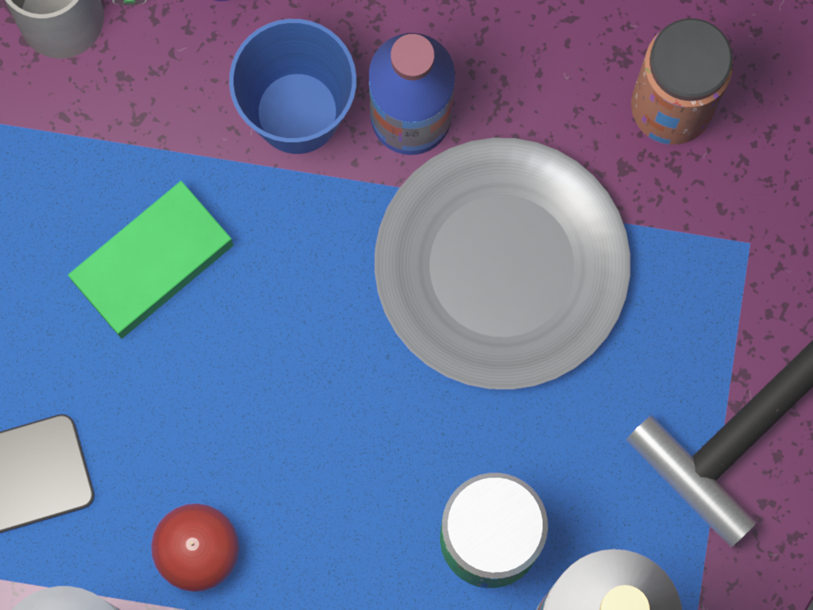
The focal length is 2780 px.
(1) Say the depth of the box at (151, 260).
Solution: 2.05 meters
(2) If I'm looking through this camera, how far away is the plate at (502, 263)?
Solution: 2.08 meters
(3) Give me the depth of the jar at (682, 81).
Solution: 1.96 meters
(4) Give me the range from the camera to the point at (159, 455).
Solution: 2.06 meters
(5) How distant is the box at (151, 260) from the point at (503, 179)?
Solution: 0.27 meters
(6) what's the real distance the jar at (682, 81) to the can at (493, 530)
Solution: 0.34 meters
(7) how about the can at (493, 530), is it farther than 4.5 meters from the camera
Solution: no
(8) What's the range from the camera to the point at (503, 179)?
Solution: 2.09 meters
